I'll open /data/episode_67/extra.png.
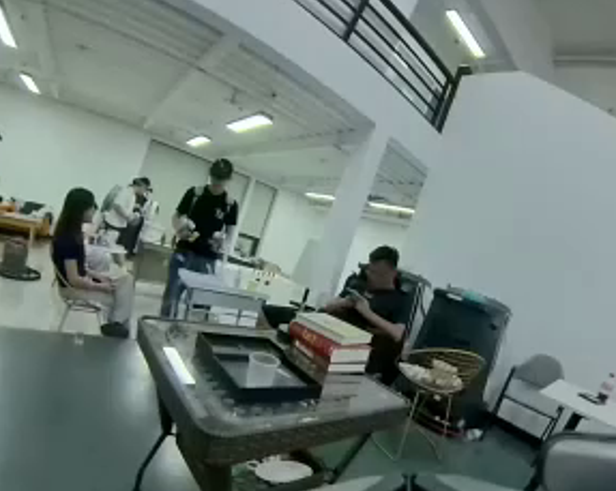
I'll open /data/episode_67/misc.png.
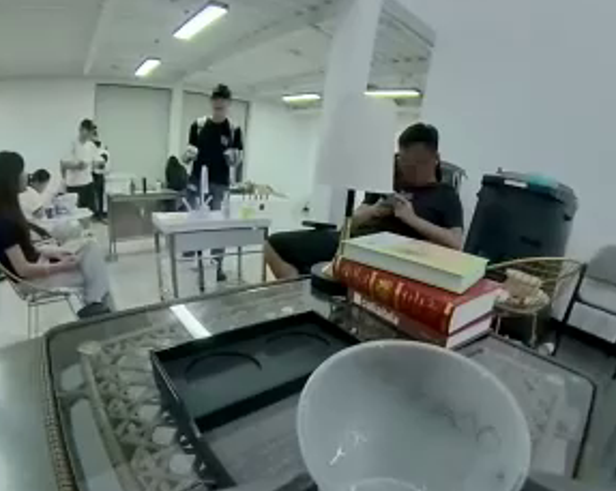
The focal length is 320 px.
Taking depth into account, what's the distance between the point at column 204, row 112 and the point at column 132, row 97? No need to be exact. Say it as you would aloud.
One hundred twenty-six centimetres.
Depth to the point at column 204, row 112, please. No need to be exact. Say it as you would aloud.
Five hundred ninety-nine centimetres.
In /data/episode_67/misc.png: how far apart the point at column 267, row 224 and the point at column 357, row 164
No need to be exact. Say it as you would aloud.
One hundred eighty centimetres.
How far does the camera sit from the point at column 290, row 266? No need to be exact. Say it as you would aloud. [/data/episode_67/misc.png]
One hundred forty-one centimetres.
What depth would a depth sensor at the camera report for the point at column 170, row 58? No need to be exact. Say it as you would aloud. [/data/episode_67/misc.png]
Five hundred eight centimetres.
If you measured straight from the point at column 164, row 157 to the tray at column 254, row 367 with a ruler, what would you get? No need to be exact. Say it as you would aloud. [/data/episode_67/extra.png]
Six hundred centimetres.
